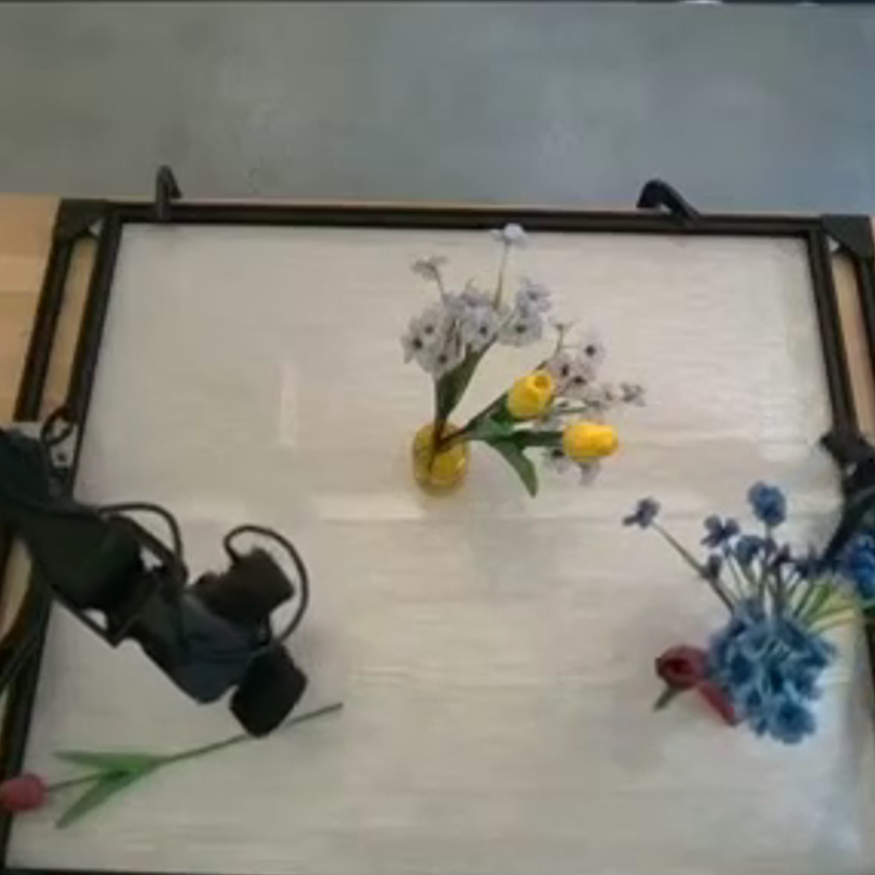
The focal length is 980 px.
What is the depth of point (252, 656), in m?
0.86
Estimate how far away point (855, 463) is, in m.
0.71
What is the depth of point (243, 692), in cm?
81.0
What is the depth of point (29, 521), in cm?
71.8
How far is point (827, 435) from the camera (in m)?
0.72
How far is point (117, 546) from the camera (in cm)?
74.4
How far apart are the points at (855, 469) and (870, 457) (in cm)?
1.4
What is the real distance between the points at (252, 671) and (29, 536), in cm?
22.2
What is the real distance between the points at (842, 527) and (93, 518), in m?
0.57
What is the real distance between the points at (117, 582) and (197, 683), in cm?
10.0
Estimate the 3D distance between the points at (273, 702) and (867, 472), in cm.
49.4
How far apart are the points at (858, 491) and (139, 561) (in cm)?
54.8
